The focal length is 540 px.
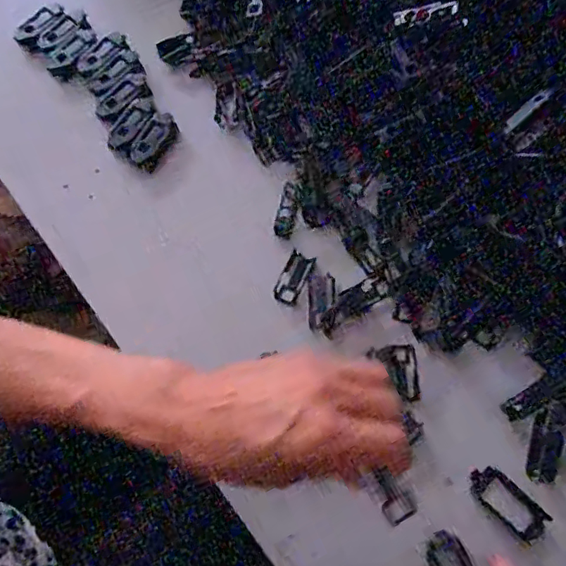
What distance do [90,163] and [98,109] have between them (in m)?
0.051

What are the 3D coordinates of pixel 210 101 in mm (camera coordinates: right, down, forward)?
(-60, -151, 448)

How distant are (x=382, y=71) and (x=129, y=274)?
0.254 metres

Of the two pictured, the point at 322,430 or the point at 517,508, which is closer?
the point at 322,430

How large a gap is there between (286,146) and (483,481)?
0.924 ft

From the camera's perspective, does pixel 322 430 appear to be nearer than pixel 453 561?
Yes

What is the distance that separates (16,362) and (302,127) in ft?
0.873

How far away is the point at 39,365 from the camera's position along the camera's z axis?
30.3 centimetres

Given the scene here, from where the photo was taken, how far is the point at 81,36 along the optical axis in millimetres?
466

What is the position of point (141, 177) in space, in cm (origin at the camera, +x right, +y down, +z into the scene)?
(-11.3, -8.4, 43.2)

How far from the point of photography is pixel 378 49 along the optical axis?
1.355 ft

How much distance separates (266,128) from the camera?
43.7 cm

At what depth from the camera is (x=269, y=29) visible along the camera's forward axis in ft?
1.461

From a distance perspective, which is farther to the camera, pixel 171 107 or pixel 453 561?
pixel 171 107

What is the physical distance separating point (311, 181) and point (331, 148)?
0.031 metres

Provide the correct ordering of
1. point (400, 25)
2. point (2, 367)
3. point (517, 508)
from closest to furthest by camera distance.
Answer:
point (2, 367)
point (517, 508)
point (400, 25)

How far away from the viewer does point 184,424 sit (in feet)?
0.899

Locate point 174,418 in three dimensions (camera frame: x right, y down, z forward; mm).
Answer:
(-55, 69, 276)

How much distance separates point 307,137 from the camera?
427mm

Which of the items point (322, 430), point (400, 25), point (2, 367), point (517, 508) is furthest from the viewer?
point (400, 25)

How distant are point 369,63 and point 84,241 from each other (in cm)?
26.4

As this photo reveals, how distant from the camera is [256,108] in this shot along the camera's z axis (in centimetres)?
44.0

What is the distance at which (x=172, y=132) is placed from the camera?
1.443ft
